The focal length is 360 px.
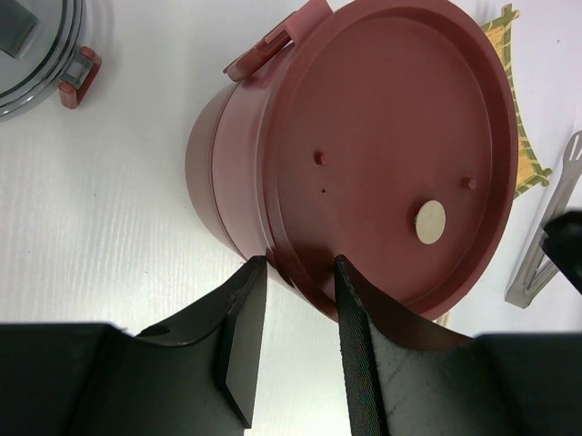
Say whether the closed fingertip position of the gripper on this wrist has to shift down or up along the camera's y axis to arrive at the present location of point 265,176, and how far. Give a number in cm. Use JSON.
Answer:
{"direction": "up", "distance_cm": 3.3}

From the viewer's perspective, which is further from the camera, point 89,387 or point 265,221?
point 265,221

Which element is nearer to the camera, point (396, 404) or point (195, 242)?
point (396, 404)

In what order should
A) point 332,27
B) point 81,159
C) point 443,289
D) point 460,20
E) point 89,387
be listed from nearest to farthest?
point 89,387 → point 332,27 → point 460,20 → point 443,289 → point 81,159

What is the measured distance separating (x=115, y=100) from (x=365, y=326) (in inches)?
9.32

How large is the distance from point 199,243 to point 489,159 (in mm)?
208

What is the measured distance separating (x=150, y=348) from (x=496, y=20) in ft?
1.518

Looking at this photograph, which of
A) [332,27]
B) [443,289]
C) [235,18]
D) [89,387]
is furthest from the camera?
[235,18]

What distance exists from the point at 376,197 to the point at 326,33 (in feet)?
0.224

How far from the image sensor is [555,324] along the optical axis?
0.565 meters

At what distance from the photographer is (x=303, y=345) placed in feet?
1.122

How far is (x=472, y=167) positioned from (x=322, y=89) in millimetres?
96

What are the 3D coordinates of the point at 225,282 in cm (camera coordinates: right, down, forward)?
(-2.2, 2.0, 11.2)

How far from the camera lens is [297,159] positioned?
0.133 m

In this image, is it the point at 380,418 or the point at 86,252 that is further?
the point at 86,252

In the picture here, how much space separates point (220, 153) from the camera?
170 mm

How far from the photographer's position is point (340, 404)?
0.375 metres

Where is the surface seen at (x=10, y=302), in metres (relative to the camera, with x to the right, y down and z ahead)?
(-0.185, 0.055, 0.228)

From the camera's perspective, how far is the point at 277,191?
12.3 centimetres

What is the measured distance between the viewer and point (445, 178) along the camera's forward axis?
17.2 centimetres

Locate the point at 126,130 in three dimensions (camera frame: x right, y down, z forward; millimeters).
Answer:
(-118, -62, 246)

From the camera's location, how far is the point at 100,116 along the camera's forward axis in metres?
0.238

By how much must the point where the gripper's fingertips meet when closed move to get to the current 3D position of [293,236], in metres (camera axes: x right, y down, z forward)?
(-0.002, -0.012, -0.014)

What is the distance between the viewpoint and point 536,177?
0.448 m

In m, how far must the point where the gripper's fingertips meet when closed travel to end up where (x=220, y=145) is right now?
0.069

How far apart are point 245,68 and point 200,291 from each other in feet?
0.639

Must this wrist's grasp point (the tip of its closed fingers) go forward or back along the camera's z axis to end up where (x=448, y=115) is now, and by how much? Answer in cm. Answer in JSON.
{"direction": "forward", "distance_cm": 1.9}
